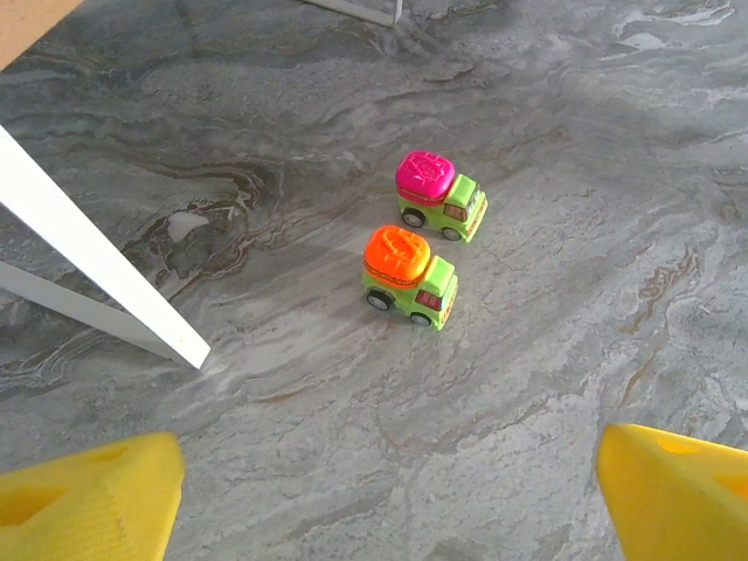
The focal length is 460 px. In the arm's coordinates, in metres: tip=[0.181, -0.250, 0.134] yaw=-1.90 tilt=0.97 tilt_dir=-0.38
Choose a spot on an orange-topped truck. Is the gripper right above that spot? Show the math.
Orange-topped truck: at (409, 279)
Going straight down, the gripper lands at: (366, 499)
Error right in the image ≈ 0.016 m
Error up in the image ≈ 0.089 m
Image right, in the arm's axes = (cos(yaw), sin(yaw)) = (cos(-1.90), sin(-1.90)) = (-0.323, -0.946)
Image up, in the arm's axes = (-sin(yaw), cos(yaw)) = (0.946, -0.323)
Move = error right · image right + error up · image up = 0.016 · (-0.323, -0.946) + 0.089 · (0.946, -0.323) = (0.079, -0.044) m
Goal = tip + move = (0.181, -0.250) + (0.079, -0.044) = (0.260, -0.294) m
Distance to move = √(0.079² + (-0.044)²) = 0.090 m
Lined up (within 0.02 m)? 0.090 ≥ 0.02, so no
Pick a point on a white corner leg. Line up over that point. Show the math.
White corner leg: at (29, 193)
Going straight down, the gripper lands at: (366, 499)
Error right in the image ≈ -0.084 m
Error up in the image ≈ 0.053 m
Image right, in the arm's axes = (cos(yaw), sin(yaw)) = (cos(-1.90), sin(-1.90)) = (-0.323, -0.946)
Image up, in the arm's axes = (-sin(yaw), cos(yaw)) = (0.946, -0.323)
Move = error right · image right + error up · image up = -0.084 · (-0.323, -0.946) + 0.053 · (0.946, -0.323) = (0.077, 0.062) m
Goal = tip + move = (0.181, -0.250) + (0.077, 0.062) = (0.258, -0.188) m
Distance to move = √(0.077² + 0.062²) = 0.099 m
Lined up to begin with (within 0.02 m)? 0.099 ≥ 0.02, so no
